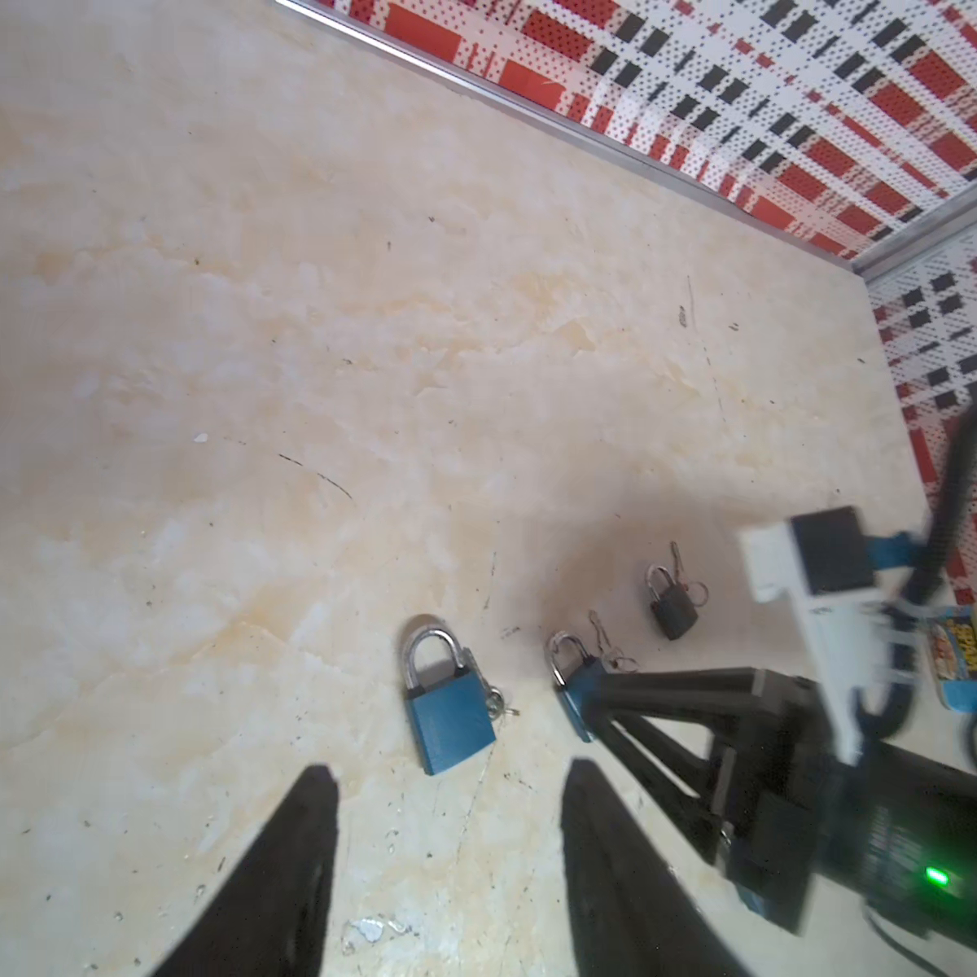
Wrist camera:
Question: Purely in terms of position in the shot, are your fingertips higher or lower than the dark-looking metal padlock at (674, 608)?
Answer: lower

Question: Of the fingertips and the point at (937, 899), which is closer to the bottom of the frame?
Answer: the point at (937, 899)

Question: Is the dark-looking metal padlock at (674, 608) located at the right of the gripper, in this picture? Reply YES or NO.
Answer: YES

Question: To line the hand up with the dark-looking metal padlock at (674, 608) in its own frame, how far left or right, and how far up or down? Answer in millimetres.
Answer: right: 169 and down: 171

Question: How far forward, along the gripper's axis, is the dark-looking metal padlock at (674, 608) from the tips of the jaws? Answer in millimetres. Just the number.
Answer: 260

